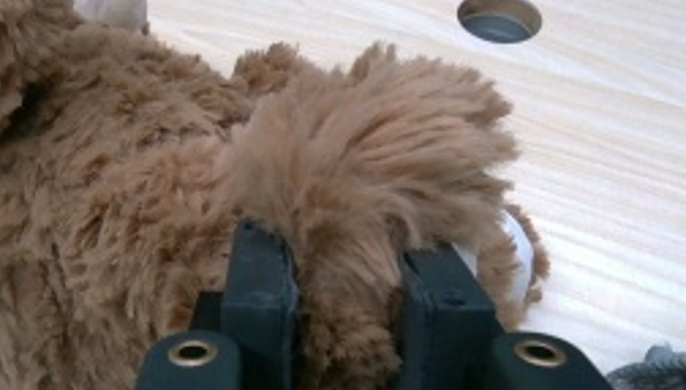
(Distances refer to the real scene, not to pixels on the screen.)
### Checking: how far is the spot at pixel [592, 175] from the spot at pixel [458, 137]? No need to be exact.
About 217 mm.

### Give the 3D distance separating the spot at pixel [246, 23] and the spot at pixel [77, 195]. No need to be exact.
About 242 mm.

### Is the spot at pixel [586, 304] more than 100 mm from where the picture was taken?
Yep.

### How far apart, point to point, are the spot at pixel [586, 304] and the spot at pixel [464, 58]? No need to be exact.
About 157 mm.

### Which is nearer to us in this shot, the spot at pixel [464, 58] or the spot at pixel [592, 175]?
The spot at pixel [592, 175].

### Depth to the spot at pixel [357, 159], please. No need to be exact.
About 104 mm.

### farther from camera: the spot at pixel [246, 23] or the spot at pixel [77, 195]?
The spot at pixel [246, 23].

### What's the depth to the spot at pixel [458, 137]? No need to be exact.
About 108 mm.

